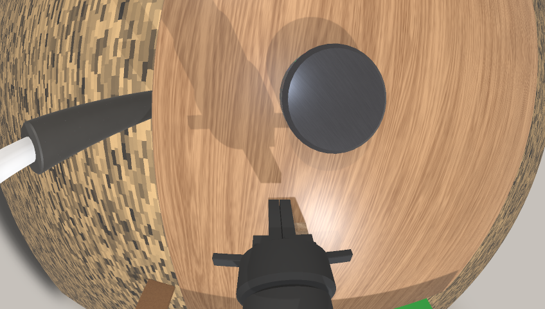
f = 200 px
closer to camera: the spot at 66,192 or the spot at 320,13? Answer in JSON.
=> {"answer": "spot at 320,13"}
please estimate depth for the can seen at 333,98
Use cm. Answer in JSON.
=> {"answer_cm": 13.8}
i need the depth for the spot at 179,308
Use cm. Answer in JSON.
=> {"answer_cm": 161.6}
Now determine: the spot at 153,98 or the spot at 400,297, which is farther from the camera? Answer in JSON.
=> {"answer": "spot at 400,297"}
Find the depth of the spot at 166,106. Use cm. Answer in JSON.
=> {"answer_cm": 17.0}
